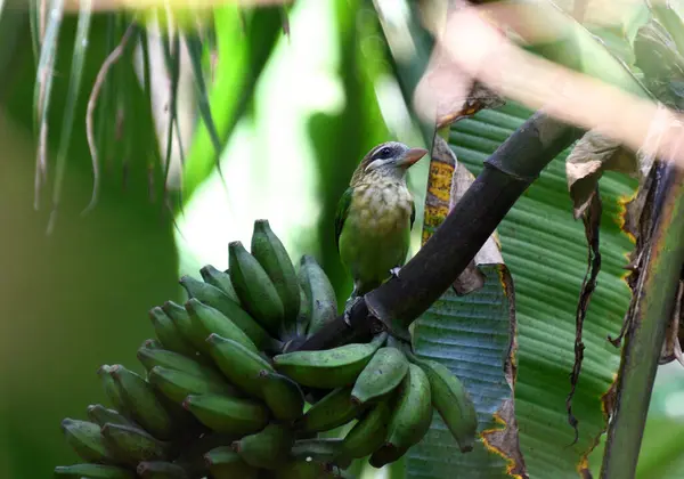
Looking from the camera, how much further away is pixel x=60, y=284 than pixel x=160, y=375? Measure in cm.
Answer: 40.9
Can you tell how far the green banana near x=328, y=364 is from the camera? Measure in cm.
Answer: 101.8
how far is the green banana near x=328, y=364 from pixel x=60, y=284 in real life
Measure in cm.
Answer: 54.9
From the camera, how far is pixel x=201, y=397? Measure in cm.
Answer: 104.1
